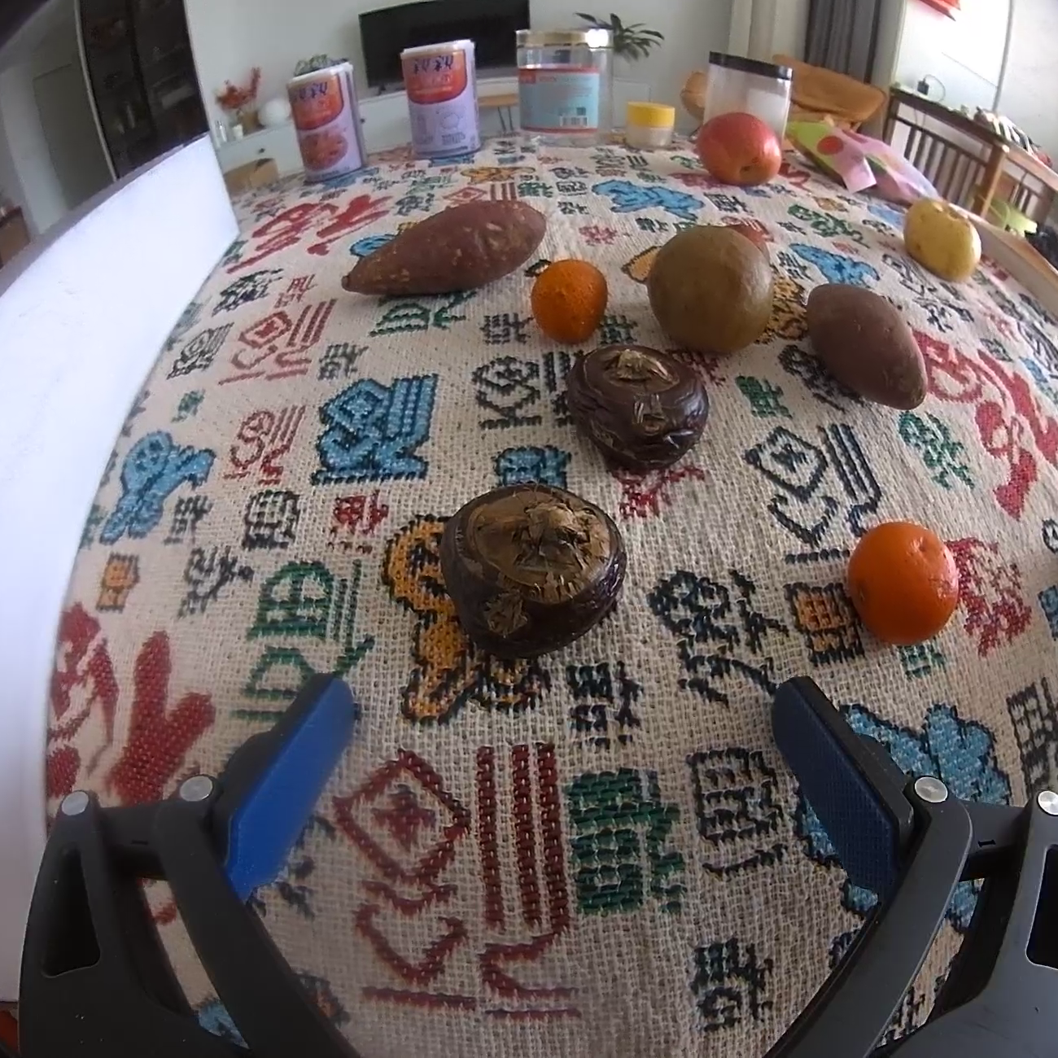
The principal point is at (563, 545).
(1) I need the 3D location of the jar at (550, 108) in the camera's coordinate frame (x right, y down, z forward). What is it in cm?
Solution: (-0.8, -38.9, 33.1)
(2) position of the yellow apple wrt camera, x right, y down, z forward, units cm?
Solution: (27.1, -21.1, 22.9)
